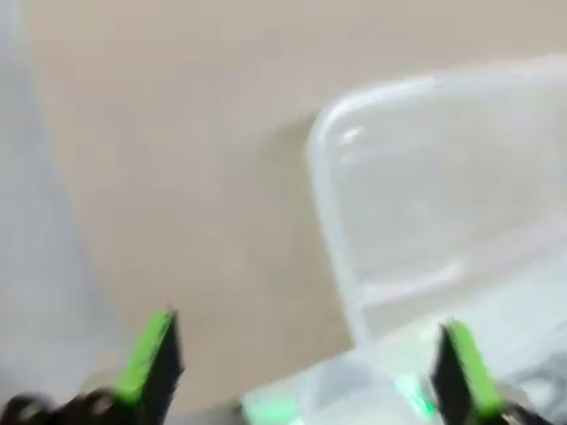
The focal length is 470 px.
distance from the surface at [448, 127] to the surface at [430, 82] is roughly 4.7 centimeters
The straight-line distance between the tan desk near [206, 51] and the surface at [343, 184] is 16.6 centimeters.
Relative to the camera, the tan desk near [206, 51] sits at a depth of 38.3 centimeters.
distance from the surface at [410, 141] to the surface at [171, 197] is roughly 22.0 centimeters
